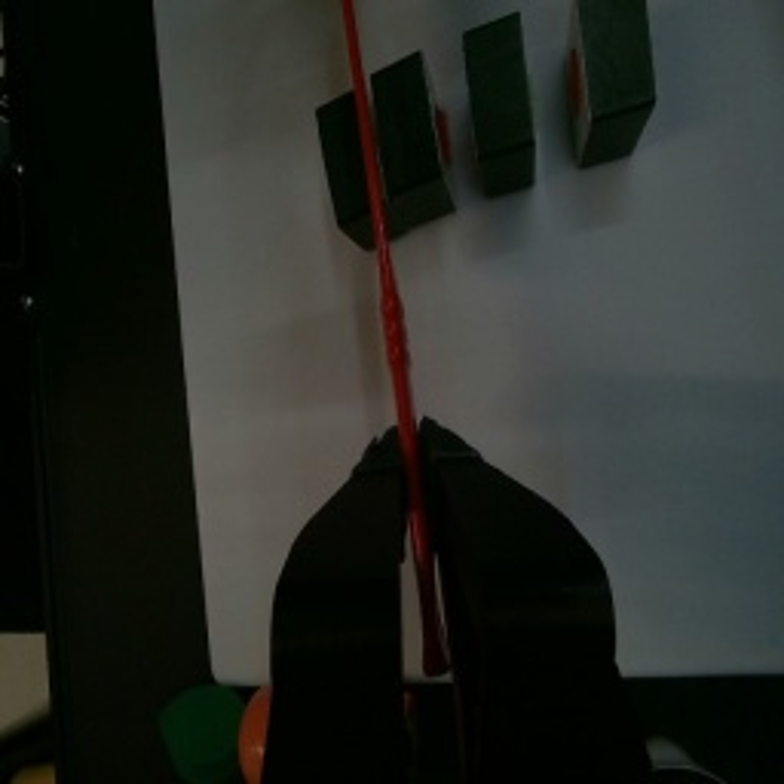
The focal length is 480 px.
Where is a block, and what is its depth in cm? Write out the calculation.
Pixel: (503, 117)
Opposite edges: (473, 107), (528, 101)
Apparent size = √((528 - 473)² + (107 - 101)²) = 55 px
Actual size ≈ 1.8 cm
Depth = focal length · actual size / apparent size = 480 · 1.8 / 55 = 15.7 cm
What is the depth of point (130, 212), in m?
0.24
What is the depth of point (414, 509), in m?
0.11
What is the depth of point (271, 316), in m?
0.22
